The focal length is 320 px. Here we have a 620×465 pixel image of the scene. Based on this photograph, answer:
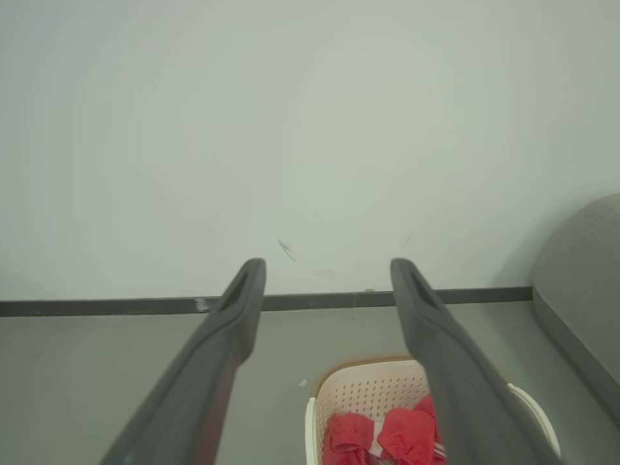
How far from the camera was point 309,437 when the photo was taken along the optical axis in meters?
0.361

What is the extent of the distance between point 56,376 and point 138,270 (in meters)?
0.233

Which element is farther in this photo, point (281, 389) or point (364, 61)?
point (281, 389)

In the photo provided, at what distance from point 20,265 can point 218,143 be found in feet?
1.647

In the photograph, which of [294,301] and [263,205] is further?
[294,301]

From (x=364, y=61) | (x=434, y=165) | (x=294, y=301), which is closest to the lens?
(x=364, y=61)

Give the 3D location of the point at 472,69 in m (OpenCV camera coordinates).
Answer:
(0.255, -0.257, 0.472)

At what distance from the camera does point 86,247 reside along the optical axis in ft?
2.112

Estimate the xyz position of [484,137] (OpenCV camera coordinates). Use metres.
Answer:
(0.308, -0.168, 0.532)

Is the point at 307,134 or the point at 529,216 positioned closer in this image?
the point at 307,134

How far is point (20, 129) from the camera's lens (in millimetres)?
515

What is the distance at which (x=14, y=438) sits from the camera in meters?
0.512

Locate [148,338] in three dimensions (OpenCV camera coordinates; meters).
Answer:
(-0.335, 0.220, 0.682)

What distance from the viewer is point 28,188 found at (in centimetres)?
57.2

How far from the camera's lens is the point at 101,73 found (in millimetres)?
474

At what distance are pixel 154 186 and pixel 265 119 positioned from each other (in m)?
0.236

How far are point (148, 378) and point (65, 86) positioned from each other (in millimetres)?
508

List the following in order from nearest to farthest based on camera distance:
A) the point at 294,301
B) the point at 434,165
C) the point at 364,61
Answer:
the point at 364,61 < the point at 434,165 < the point at 294,301

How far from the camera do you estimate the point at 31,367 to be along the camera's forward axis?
2.032ft

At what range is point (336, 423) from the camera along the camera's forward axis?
1.573 feet

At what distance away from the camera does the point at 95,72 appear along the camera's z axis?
0.473 m

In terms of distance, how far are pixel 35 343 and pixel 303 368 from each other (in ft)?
1.798

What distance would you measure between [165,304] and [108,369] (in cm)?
15.7
